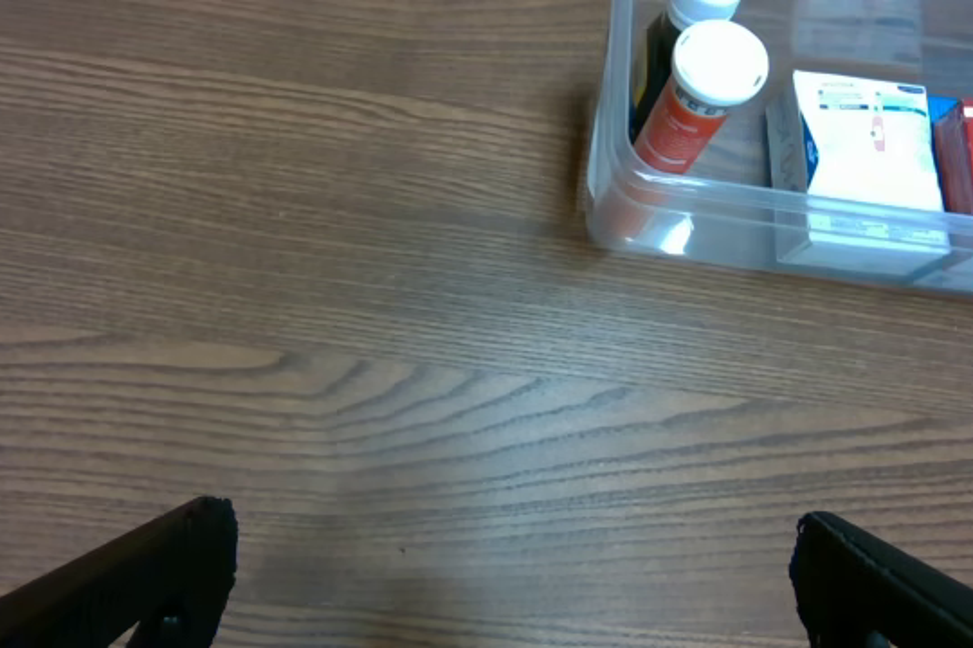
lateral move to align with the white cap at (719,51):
Right: 74 mm
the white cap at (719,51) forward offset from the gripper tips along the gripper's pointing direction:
158 mm
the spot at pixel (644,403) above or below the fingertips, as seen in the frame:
Above
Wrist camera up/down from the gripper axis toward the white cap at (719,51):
Up
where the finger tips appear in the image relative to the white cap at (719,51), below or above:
Below
